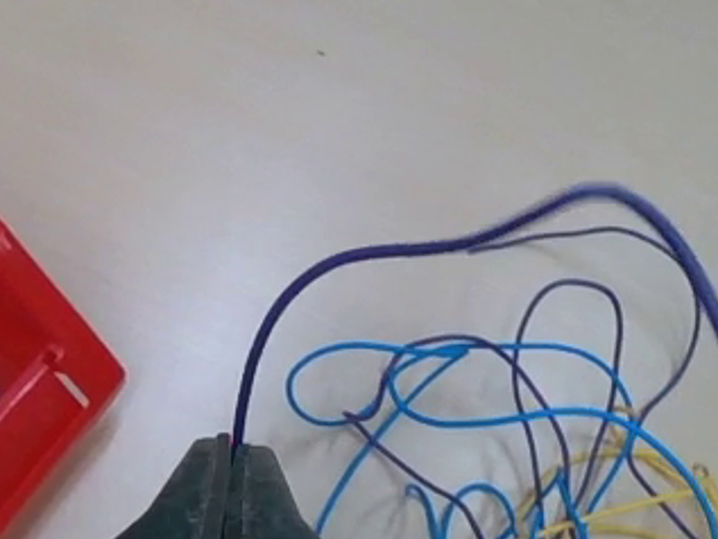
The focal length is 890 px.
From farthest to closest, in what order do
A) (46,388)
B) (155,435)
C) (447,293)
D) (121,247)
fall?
(447,293) > (121,247) > (155,435) > (46,388)

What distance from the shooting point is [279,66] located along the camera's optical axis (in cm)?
34.9

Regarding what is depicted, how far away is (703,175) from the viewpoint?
376 mm

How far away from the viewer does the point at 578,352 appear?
1.073 ft

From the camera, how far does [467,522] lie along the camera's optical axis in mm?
290

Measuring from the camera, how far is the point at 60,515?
0.851 feet

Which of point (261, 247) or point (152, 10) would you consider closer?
point (261, 247)

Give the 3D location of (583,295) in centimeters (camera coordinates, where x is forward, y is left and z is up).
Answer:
(33.9, -8.2, -1.0)

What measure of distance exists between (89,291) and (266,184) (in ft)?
0.249

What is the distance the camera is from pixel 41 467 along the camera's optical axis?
0.770ft

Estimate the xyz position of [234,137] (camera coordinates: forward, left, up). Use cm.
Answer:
(33.1, 4.7, 4.9)

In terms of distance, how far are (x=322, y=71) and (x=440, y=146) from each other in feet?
0.177

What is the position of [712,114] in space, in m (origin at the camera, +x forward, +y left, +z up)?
(0.391, -0.145, 0.063)

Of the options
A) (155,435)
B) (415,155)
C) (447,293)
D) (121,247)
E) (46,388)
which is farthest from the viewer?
(415,155)

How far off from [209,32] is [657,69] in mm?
188

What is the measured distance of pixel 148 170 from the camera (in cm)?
31.7

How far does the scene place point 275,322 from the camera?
304 mm

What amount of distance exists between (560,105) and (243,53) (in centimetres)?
12.9

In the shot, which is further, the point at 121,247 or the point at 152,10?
the point at 152,10

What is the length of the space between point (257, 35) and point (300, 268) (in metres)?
0.100

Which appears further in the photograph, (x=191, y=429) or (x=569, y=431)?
(x=569, y=431)

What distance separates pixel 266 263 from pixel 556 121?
0.137 meters

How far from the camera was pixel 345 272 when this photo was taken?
0.319 meters
